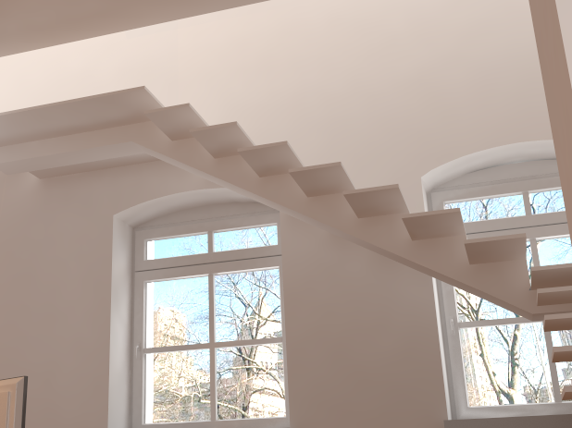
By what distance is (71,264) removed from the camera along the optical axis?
6.11m

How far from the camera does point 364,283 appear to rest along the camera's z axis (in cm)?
549

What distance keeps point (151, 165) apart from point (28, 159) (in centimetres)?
94

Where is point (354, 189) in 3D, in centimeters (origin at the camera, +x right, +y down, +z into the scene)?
(41, -15, 495)

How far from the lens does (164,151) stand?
542 cm

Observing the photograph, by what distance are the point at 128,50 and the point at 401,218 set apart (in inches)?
115

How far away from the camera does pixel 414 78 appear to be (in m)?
5.83

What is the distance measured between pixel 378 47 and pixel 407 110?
55 cm

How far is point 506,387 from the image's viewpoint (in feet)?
23.2

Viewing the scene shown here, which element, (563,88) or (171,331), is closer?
(563,88)

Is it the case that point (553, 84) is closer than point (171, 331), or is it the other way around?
point (553, 84)

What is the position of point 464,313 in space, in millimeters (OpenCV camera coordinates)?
(1553, 873, 7346)

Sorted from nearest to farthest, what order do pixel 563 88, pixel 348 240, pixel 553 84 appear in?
pixel 563 88 < pixel 553 84 < pixel 348 240

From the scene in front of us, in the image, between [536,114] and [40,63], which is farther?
[40,63]

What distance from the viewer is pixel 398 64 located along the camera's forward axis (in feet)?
19.3

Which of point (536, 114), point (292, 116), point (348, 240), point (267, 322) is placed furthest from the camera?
point (267, 322)

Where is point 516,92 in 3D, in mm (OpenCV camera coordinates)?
(1540, -813, 5602)

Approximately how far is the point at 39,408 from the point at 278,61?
3.09m

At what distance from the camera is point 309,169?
4.61m

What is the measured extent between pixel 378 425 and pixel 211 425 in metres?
1.27

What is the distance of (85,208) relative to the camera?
6.23 m

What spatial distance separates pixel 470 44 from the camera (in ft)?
19.0

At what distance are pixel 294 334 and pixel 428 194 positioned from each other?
4.59 feet
